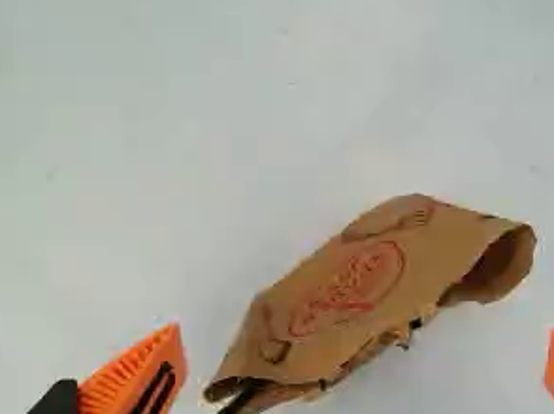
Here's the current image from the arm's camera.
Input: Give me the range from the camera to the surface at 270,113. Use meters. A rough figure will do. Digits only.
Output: 0.82
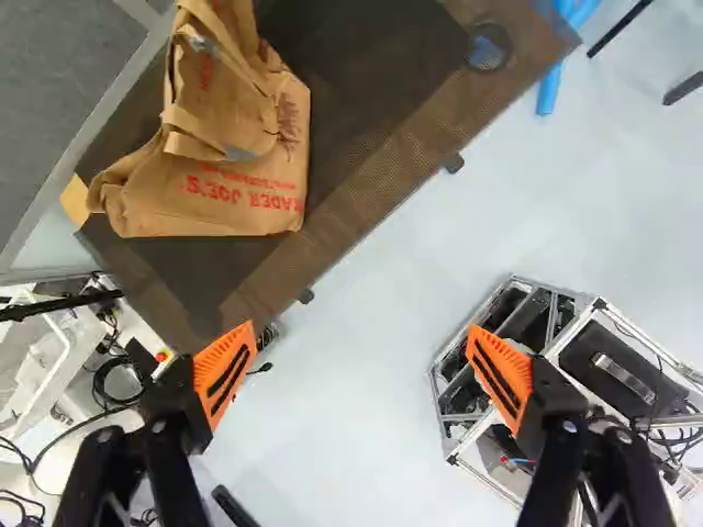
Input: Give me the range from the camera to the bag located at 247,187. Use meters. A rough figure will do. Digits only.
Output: 0.44
